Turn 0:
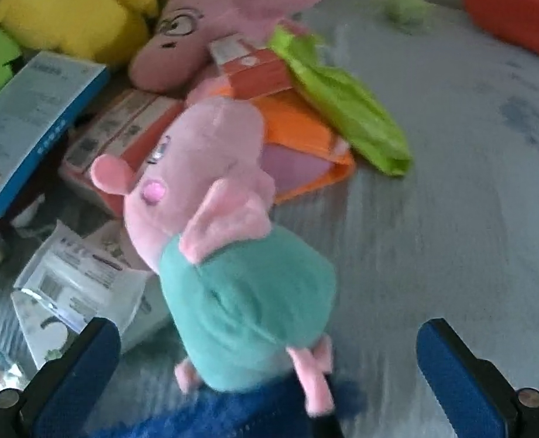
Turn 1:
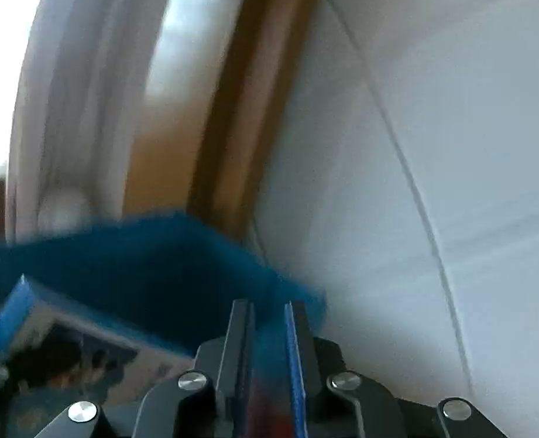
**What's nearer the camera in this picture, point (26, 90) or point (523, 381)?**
point (523, 381)

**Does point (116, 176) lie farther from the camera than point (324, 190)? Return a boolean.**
true

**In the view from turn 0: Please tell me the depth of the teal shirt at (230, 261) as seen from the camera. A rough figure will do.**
19 cm

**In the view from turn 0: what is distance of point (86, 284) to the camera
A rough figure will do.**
24 cm

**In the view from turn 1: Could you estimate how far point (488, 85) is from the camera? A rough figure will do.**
54 cm

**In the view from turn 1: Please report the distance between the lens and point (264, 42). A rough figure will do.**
72 cm

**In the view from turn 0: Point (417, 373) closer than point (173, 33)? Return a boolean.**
true

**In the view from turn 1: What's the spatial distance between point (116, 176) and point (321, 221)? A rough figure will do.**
95 cm

